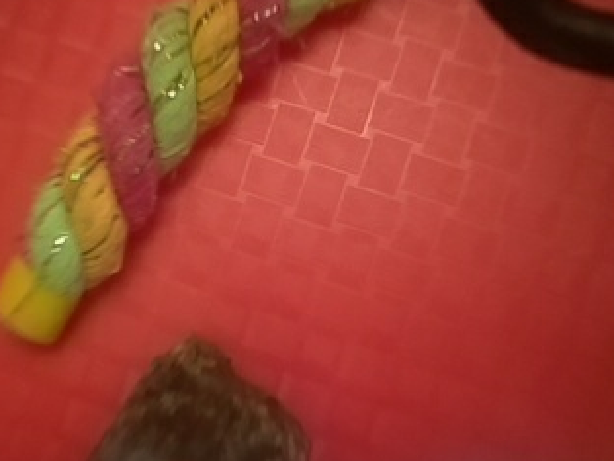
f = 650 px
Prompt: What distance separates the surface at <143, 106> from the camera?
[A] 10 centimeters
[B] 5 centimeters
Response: [A]

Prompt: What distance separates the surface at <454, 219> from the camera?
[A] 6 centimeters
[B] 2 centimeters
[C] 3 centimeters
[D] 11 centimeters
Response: [D]

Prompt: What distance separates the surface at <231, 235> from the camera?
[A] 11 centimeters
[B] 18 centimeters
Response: [A]

